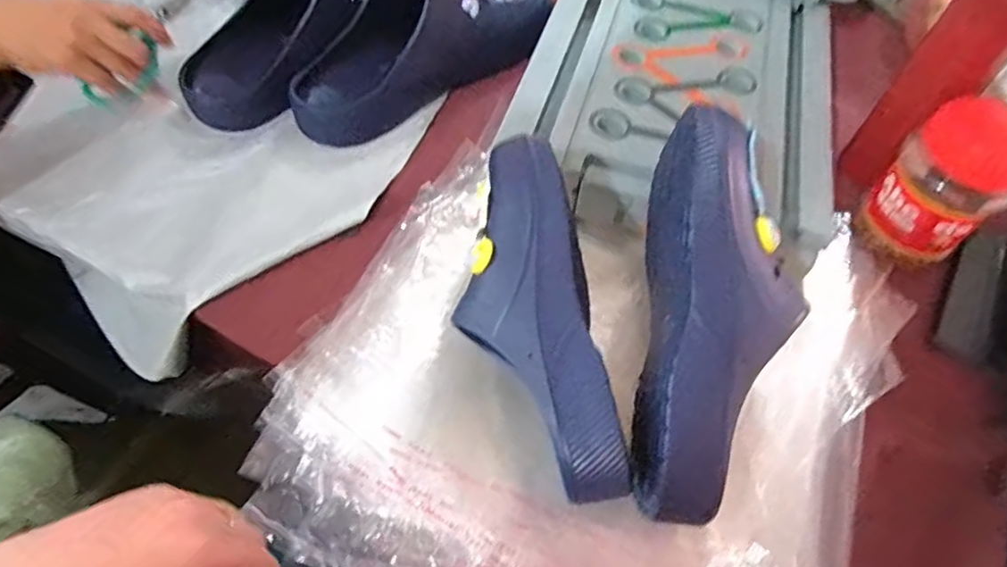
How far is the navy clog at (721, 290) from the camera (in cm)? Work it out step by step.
Edge pixels: (726, 111), (697, 524)
Physical size: about 27.7 cm
Size in pixels = sqrt((726 - 697)^2 + (524 - 111)^2) = 414 px
Focal length: about 600 px
Depth = focal length * physical size / size in pixels = 600 * 27.7 / 414 = 40.1 cm
